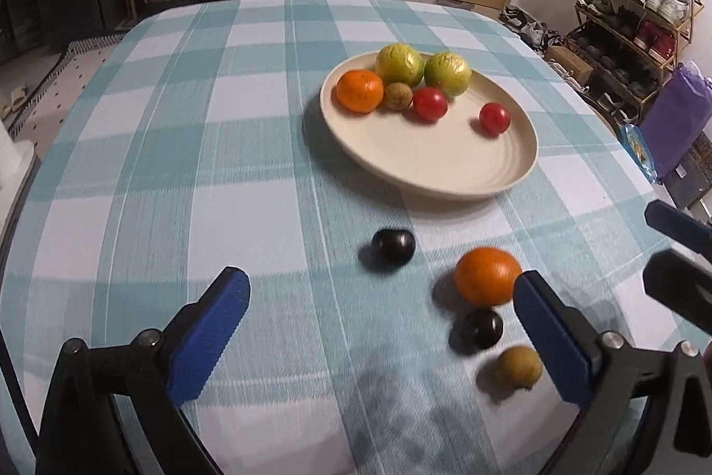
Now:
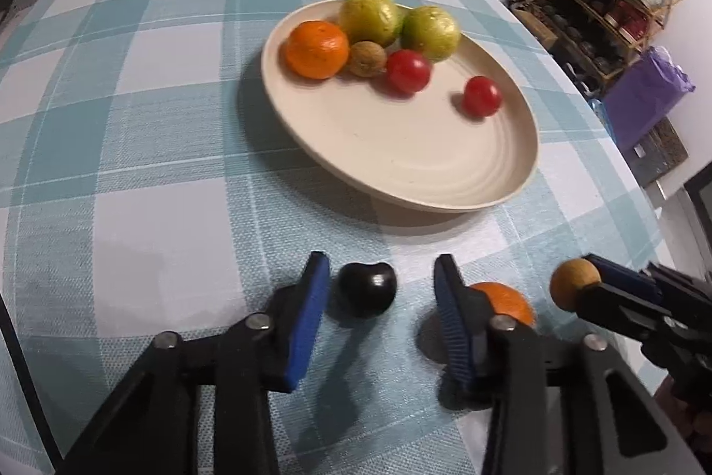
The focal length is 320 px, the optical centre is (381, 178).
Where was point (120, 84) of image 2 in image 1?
[208, 116]
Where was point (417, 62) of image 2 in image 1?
[436, 96]
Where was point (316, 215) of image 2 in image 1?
[361, 203]
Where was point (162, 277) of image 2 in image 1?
[245, 240]
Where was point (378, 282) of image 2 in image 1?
[400, 241]
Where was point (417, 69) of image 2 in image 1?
[437, 101]
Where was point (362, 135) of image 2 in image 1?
[396, 151]
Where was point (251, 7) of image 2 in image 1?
[307, 60]
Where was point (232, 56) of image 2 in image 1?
[295, 97]
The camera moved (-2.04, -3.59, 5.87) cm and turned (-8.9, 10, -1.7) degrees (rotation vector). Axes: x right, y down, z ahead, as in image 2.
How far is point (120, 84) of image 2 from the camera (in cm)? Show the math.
Match in image 1: (208, 116)
Lens distortion: too large to triangulate
Depth by eye ≈ 15.1 cm
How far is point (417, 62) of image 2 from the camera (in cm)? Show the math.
Match in image 1: (436, 96)
Lens distortion: small
Without the rotation = (436, 96) rotated by (8.9, -10, 1.7) degrees = (384, 43)
Parallax in x = 384 − 417 = -33 px
Pixels from centre = 384 − 381 = 3 px
Depth = (focal length × move right − pixels from centre × move ahead) ÷ parallax = (320 × (-2.04) − 3 × 5.87) ÷ (-33) = (-652.8 − 17.61) ÷ (-33) = -670.41 ÷ (-33) = 20.3 cm
